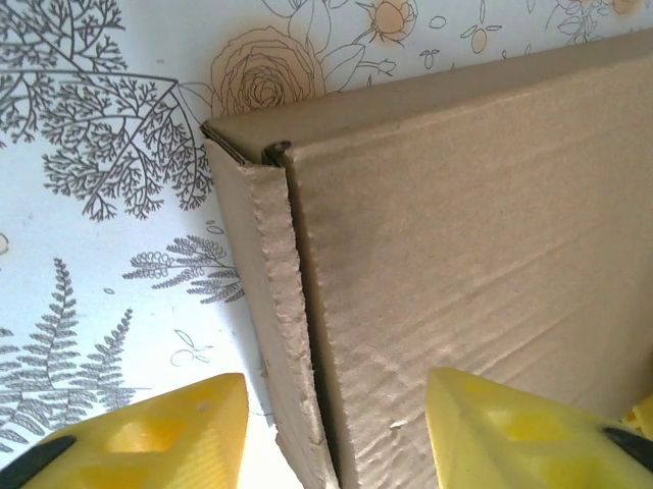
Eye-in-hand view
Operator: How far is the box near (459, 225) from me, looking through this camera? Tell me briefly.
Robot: Its depth is about 12.2 centimetres.
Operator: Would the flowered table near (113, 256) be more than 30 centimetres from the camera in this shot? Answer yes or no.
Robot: No.
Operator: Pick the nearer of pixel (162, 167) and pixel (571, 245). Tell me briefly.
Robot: Pixel (162, 167) is closer to the camera.
